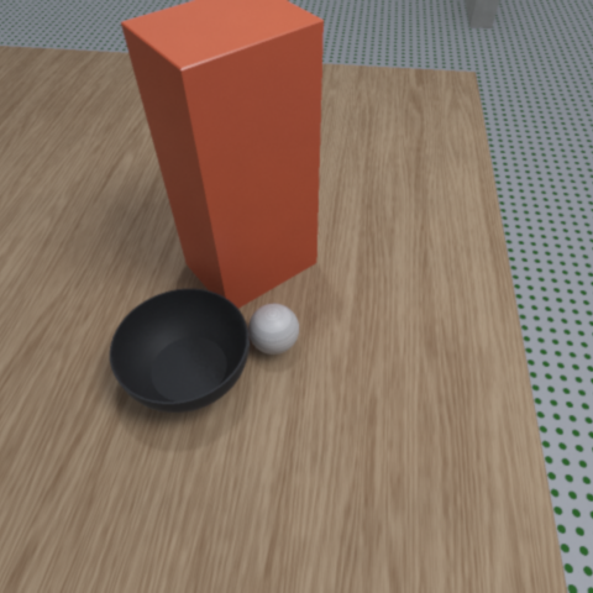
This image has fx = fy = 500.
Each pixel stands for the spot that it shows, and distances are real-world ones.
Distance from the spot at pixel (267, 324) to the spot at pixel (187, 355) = 0.080 meters
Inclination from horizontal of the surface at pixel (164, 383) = 0°
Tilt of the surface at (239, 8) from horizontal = 0°
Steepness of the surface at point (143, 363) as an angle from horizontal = 40°
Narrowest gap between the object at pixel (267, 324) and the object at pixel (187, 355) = 0.003 meters
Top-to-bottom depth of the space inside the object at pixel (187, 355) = 0.040 meters
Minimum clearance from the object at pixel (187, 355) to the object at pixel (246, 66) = 0.011 meters
